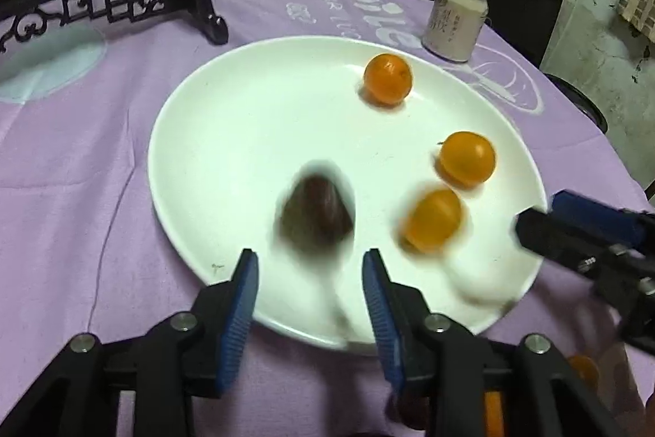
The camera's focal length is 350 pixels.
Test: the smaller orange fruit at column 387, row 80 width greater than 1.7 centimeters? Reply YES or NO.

YES.

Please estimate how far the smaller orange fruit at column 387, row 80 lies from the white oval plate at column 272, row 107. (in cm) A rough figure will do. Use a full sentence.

The distance separating the smaller orange fruit at column 387, row 80 and the white oval plate at column 272, row 107 is roughly 9 centimeters.

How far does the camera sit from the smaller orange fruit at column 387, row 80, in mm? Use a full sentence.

The camera is separated from the smaller orange fruit at column 387, row 80 by 254 millimeters.

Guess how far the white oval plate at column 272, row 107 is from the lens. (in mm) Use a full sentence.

Relative to the camera, the white oval plate at column 272, row 107 sits at a depth of 253 millimeters.

